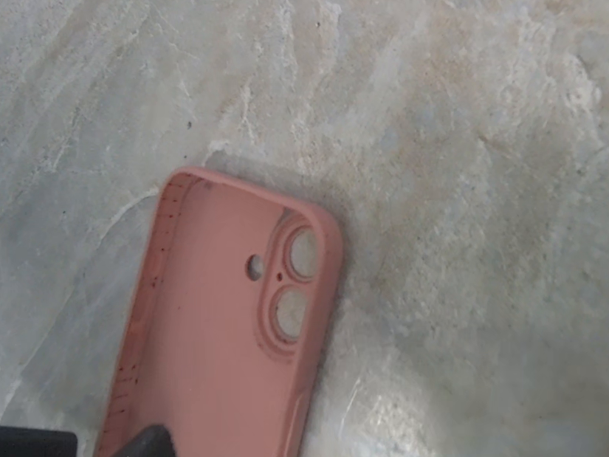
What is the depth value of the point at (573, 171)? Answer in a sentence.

It's roughly 11.1 cm from the lens.

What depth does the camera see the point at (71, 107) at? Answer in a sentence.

I'd say 23.6 cm.

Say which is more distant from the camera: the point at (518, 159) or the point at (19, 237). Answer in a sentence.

The point at (19, 237) is the more distant one.

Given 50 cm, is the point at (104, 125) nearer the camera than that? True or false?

true

